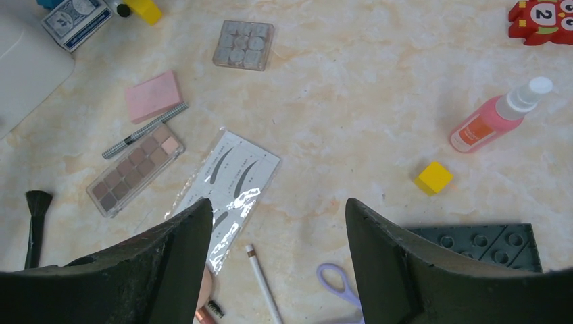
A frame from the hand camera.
the grey round-celled palette at (243, 45) axial distance ahead of gripper (meters): 0.287
the yellow block at (434, 178) horizontal side vs hand: right
gripper advance needed to reach the yellow block at (434, 178) (meters): 0.099
